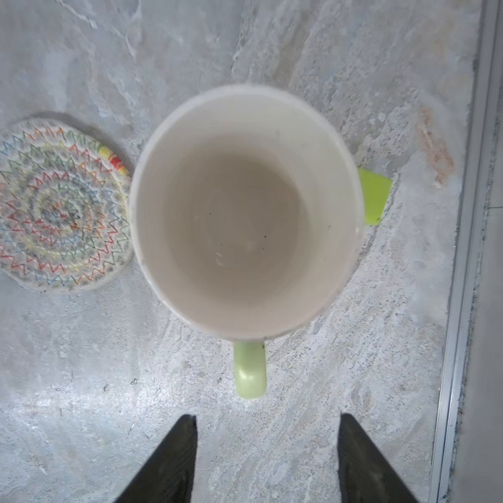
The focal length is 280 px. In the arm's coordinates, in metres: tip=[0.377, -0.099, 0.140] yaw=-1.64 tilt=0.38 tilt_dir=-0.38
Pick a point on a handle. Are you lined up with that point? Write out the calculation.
Handle: at (247, 351)
Spot straight below the gripper: (256, 382)
Offset right in the image ≈ -0.003 m
Offset up in the image ≈ 0.014 m
Image right, in the arm's axes = (cos(yaw), sin(yaw)) = (cos(-1.64), sin(-1.64)) = (-0.069, -0.998)
Image up, in the arm's axes = (-sin(yaw), cos(yaw)) = (0.998, -0.069)
Move = offset right * image right + offset up * image up = -0.003 * (-0.069, -0.998) + 0.014 * (0.998, -0.069) = (0.014, 0.002) m
New position = tip + move = (0.377, -0.099) + (0.014, 0.002) = (0.391, -0.097) m
Length of the move = sqrt(0.014^2 + 0.002^2) = 0.014 m
Lined up (within 0.02 m)? 0.014 < 0.02, so yes
